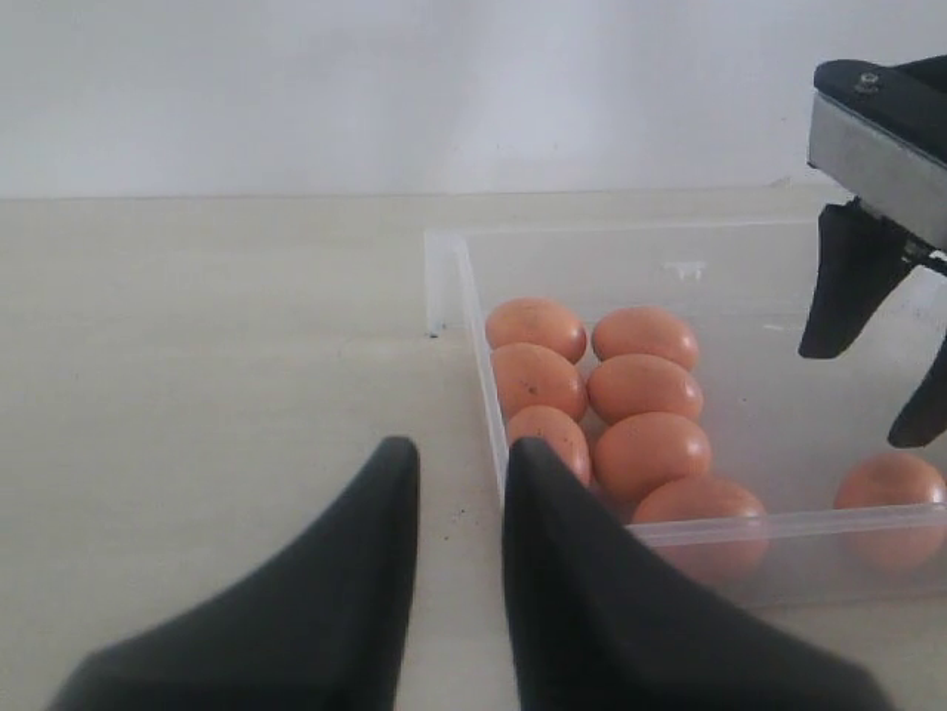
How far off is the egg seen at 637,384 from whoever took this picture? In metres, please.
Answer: 0.34 metres
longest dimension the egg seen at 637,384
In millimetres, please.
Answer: 52 millimetres
